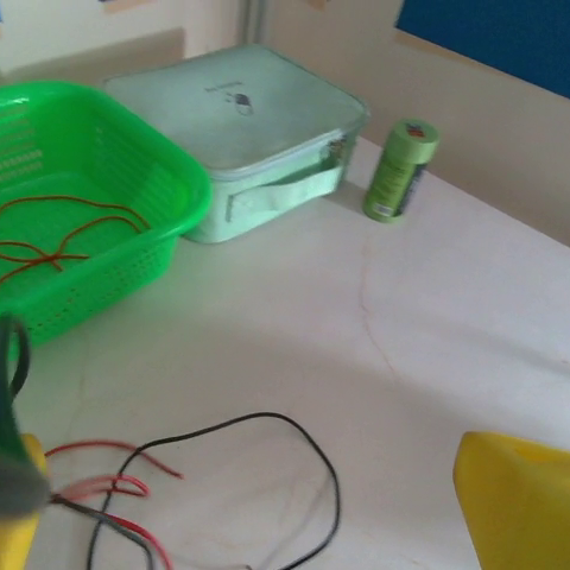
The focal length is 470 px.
The breadth of the green tape roll at (401, 166) is about 4.8 cm.
Judging from the image, the green tape roll at (401, 166) is about 11.4 cm long.
The green tape roll at (401, 166) lies at roughly 48.5 cm from the camera.
The camera sees the mint lidded box at (241, 119) at a depth of 49.4 cm.
